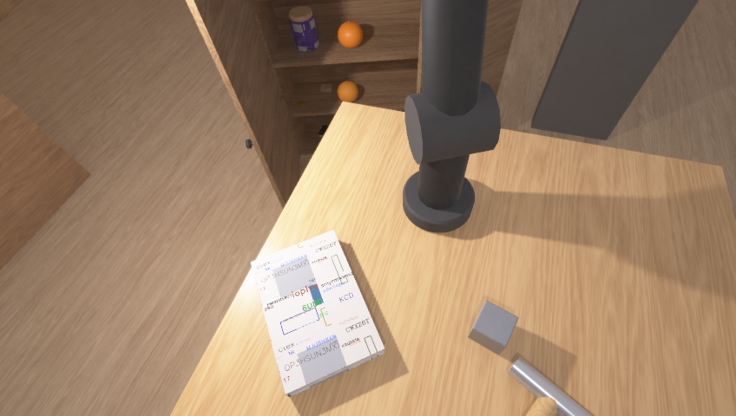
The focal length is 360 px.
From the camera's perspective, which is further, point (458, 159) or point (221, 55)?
point (221, 55)

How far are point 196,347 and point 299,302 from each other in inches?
31.98

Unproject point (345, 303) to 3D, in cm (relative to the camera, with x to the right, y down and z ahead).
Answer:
(-3.2, 13.8, 52.4)

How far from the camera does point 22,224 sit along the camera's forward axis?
1.38 meters

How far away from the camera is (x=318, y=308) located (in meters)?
0.52

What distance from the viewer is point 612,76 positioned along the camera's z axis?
4.223 feet

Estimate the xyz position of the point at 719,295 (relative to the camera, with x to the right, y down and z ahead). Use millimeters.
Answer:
(502, 126, 520)

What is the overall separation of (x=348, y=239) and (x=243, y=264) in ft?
2.66

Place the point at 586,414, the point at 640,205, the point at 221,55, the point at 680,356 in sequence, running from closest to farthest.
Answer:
the point at 586,414 → the point at 680,356 → the point at 640,205 → the point at 221,55

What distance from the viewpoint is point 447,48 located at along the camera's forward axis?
0.39m

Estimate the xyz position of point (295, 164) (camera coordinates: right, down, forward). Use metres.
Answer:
(-0.289, -0.175, 1.452)

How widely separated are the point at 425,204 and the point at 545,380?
0.29 m

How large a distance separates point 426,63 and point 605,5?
1.07 metres

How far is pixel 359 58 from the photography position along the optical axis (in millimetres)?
1195

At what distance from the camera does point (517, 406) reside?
0.46 m

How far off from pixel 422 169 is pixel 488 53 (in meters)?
0.75

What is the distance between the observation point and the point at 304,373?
0.47 m

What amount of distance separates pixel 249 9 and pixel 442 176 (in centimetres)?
84.4

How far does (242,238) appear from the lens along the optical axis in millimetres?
1358

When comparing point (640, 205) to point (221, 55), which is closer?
point (640, 205)

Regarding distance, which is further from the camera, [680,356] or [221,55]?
[221,55]

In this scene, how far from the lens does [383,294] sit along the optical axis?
0.56 m

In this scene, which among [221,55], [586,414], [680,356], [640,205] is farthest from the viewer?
[221,55]
